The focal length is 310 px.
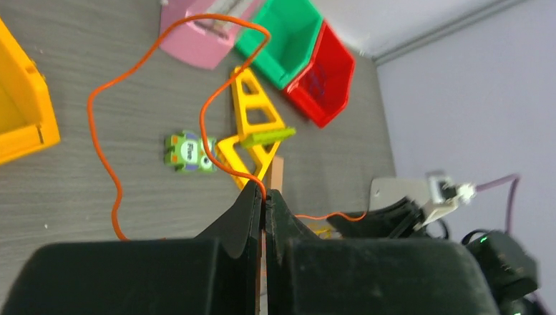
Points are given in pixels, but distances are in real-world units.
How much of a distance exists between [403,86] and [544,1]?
0.348 metres

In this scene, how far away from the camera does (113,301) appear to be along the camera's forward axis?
3.0cm

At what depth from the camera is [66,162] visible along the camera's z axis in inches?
12.65

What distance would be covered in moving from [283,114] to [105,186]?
13.34 inches

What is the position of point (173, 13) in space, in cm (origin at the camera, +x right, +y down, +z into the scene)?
(-14.1, -19.5, 41.0)

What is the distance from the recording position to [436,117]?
2.800ft

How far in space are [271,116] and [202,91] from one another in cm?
12.4

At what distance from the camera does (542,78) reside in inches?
27.66

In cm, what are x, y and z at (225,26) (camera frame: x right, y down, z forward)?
(-7.3, -18.0, 41.8)

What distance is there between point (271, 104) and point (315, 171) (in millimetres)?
172

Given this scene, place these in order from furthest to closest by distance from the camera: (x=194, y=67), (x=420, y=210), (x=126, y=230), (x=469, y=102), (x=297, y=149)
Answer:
(x=469, y=102)
(x=297, y=149)
(x=194, y=67)
(x=420, y=210)
(x=126, y=230)

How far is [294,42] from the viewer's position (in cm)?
61.5

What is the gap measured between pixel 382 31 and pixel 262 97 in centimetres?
49.8

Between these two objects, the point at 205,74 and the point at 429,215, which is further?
the point at 205,74

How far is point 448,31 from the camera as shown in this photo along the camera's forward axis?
2.722ft

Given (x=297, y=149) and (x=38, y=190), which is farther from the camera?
(x=297, y=149)

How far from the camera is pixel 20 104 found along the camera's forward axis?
0.287 meters

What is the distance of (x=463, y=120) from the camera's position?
2.649 ft

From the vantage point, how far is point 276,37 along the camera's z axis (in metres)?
0.617

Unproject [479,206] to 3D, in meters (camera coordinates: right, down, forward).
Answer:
(0.498, 0.121, 0.773)

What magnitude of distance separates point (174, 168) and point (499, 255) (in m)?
0.406

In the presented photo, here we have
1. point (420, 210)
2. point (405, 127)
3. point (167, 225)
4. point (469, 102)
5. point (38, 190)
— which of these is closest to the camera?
point (38, 190)

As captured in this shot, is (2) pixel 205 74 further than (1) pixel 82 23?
Yes
